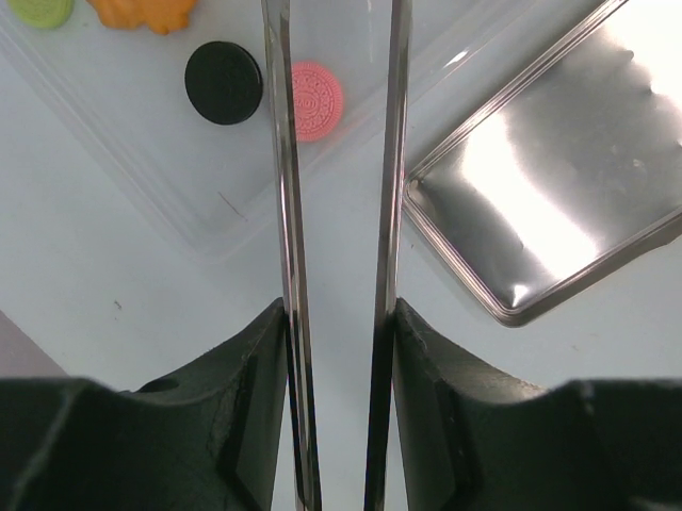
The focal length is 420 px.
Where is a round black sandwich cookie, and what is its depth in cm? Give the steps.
Pixel: (224, 80)
Edges: (223, 42), (223, 124)
Apparent size = 124 - 42 = 82 px
Real size: about 4.5 cm
Depth = focal length * real size / apparent size = 420 * 4.5 / 82 = 23.0 cm
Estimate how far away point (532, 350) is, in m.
0.272
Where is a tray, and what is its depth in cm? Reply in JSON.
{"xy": [552, 186], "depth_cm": 23.6}
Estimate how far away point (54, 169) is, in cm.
30.3
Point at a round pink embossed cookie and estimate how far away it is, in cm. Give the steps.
Pixel: (318, 93)
Edges: (316, 63), (321, 137)
Apparent size = sqrt((321 - 316)^2 + (137 - 63)^2) = 74 px
Real size: about 4.1 cm
Depth = focal length * real size / apparent size = 420 * 4.1 / 74 = 23.3 cm
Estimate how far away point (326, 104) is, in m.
0.240
